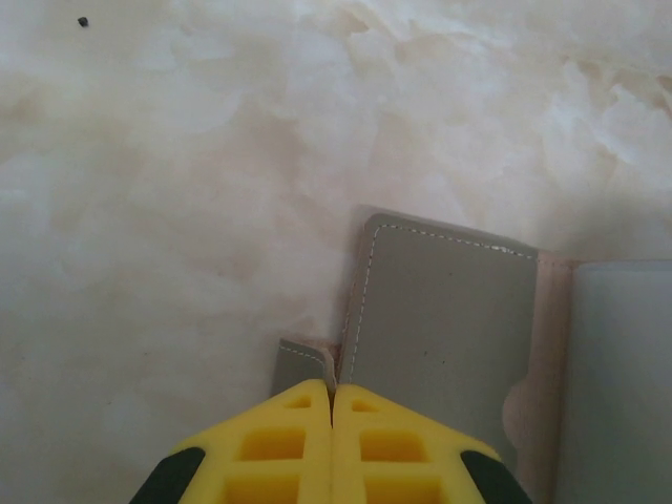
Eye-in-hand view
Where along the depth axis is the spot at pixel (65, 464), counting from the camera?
about 11.0 centimeters

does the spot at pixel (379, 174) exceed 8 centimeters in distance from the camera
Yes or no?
yes

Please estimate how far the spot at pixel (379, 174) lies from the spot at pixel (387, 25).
about 5.8 centimeters

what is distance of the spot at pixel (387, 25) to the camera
about 15.0 centimeters

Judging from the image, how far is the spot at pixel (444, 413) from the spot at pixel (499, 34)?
about 14.0 centimeters

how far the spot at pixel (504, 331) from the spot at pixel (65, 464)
about 13.6 centimeters

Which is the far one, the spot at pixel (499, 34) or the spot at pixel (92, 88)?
the spot at pixel (499, 34)

